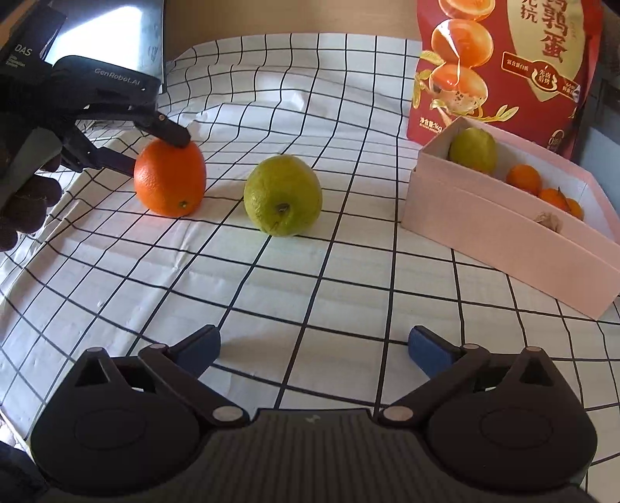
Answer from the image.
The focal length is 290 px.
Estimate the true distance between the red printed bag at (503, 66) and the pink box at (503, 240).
24.8 centimeters.
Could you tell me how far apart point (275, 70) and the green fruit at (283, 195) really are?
33.4 centimeters.
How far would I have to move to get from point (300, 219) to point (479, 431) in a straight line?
17.1 centimeters.
